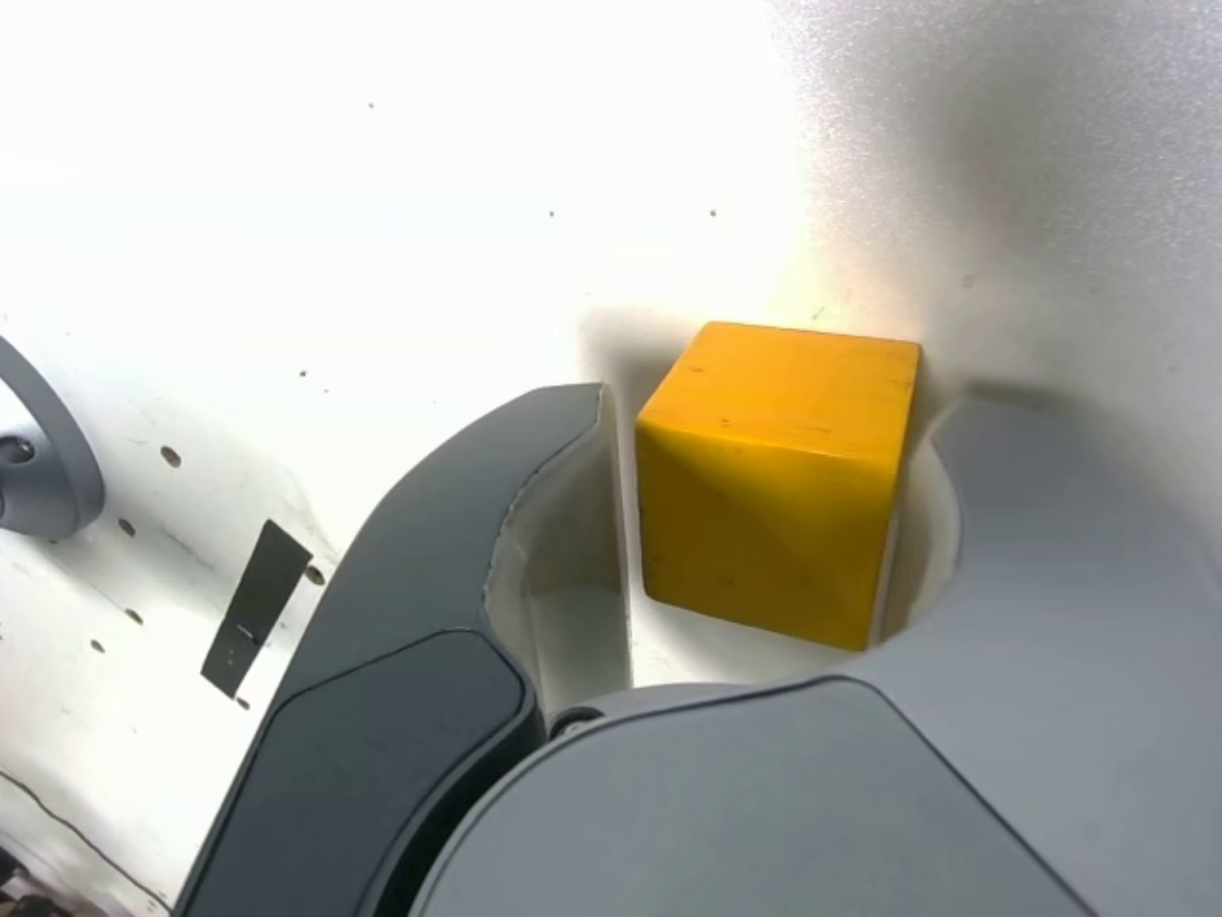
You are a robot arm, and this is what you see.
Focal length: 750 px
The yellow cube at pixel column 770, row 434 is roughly 1.5 in across.
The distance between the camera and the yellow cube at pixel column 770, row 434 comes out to 4.4 in.
